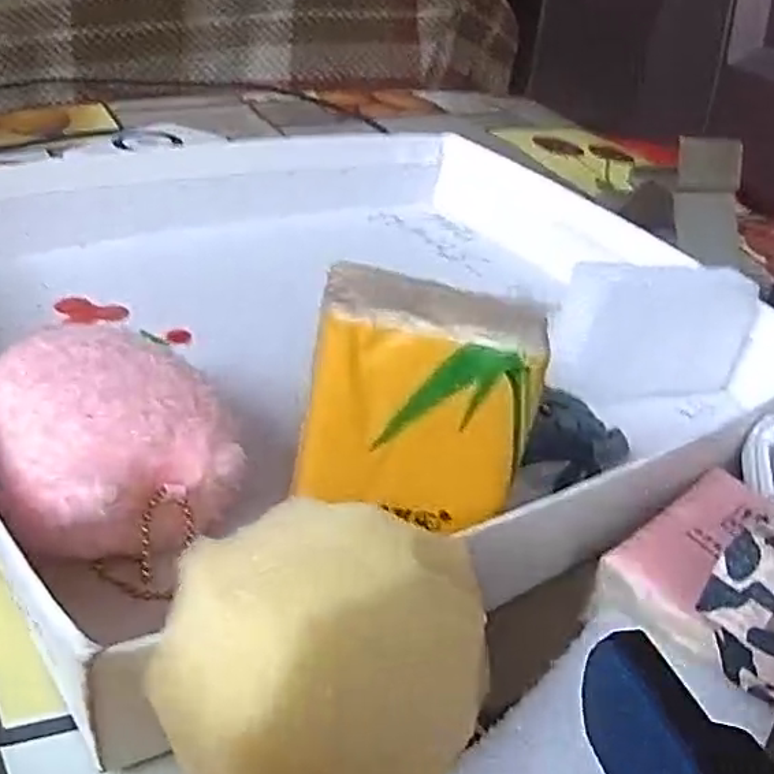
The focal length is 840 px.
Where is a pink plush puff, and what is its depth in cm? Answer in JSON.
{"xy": [96, 420], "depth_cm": 18.2}
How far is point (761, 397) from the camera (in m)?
0.30
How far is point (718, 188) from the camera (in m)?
0.41
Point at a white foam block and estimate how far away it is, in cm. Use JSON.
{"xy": [635, 327], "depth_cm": 28.1}
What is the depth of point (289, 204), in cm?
40.4
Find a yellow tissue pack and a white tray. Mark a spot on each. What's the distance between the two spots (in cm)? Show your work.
Yellow tissue pack: at (430, 376), depth ≈ 17.4 cm
White tray: at (218, 241), depth ≈ 37.2 cm
Gap across the image ≈ 9.3 cm
Depth gap = 37.2 - 17.4 = 19.8 cm
Distance = sqrt(gap across the image^2 + depth gap^2) = sqrt(9.3^2 + 19.8^2) = 21.9 cm
